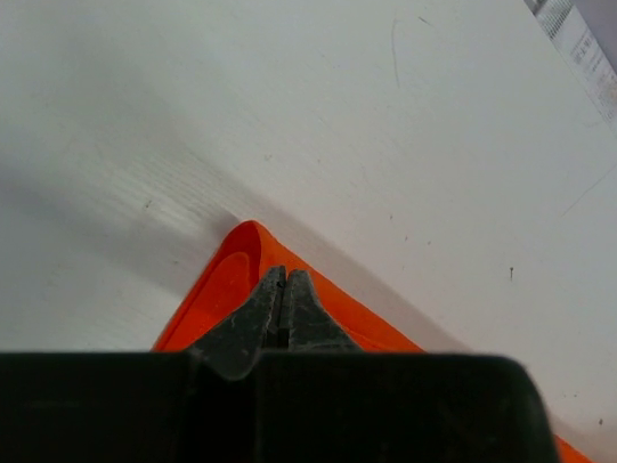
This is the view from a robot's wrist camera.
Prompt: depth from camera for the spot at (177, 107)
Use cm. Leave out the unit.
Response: 22.3

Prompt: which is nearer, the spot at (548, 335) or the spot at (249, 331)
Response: spot at (249, 331)

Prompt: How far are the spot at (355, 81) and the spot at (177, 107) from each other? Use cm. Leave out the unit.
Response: 10.9

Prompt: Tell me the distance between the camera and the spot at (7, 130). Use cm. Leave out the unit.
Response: 19.0

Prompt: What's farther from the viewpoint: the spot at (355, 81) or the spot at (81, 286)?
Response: spot at (355, 81)

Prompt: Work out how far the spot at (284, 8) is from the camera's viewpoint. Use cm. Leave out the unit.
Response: 24.5

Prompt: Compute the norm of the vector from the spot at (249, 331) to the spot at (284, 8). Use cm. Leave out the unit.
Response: 21.1

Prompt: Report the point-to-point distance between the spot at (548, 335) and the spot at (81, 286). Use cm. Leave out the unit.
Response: 35.6

